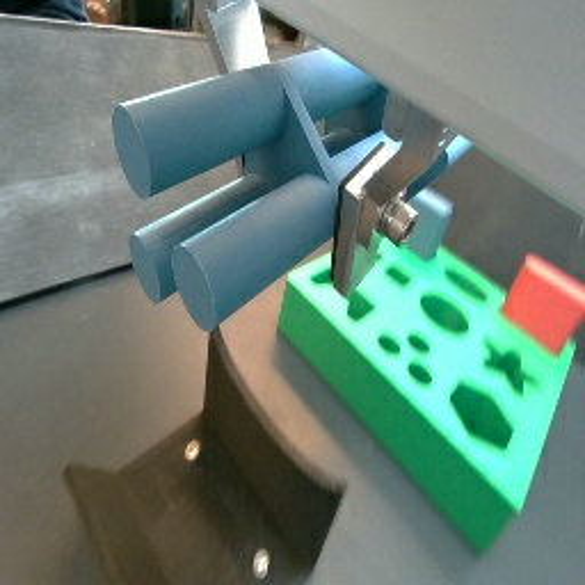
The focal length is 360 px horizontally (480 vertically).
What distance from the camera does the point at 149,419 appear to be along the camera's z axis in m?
0.277

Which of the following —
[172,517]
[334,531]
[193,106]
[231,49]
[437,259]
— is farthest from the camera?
[437,259]

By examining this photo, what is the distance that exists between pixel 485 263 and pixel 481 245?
21 millimetres

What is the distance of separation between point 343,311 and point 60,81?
34.1cm

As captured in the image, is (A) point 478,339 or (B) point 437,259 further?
(B) point 437,259

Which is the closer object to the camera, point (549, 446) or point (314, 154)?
point (314, 154)

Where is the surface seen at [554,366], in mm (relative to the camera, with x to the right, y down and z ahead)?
(267, 55, 351)

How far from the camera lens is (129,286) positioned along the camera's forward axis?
367 millimetres

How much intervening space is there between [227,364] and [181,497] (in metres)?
0.073

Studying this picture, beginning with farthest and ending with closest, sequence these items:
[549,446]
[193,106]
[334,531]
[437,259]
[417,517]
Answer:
[437,259] → [549,446] → [417,517] → [334,531] → [193,106]

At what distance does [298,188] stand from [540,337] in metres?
0.370

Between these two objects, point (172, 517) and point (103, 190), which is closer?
point (172, 517)

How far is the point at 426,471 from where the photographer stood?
0.927 feet

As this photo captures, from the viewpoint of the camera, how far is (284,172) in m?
0.129

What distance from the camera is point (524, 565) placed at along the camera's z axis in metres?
0.267

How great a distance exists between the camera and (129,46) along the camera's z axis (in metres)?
0.418

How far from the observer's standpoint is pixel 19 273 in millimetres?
318

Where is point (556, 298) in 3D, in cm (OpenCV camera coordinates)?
(27.0, 0.4, 35.2)

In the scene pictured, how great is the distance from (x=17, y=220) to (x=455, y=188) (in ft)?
1.792

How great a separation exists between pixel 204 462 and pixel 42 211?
24.4cm

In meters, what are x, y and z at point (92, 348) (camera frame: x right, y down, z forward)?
(-0.168, 0.036, 0.307)

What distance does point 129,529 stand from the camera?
8.24 inches

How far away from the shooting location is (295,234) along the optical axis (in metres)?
0.111
